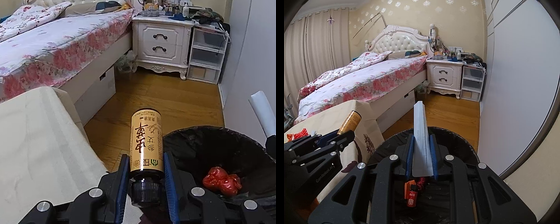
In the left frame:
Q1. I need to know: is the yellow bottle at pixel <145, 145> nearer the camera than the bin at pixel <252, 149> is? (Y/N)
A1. Y.

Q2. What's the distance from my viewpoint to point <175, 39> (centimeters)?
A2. 140.8 centimeters.

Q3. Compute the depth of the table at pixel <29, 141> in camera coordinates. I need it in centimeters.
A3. 19.5 centimeters.

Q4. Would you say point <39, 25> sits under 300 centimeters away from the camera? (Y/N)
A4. Y.

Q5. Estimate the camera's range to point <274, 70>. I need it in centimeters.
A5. 50.1 centimeters.

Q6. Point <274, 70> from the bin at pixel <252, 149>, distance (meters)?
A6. 0.443 meters.

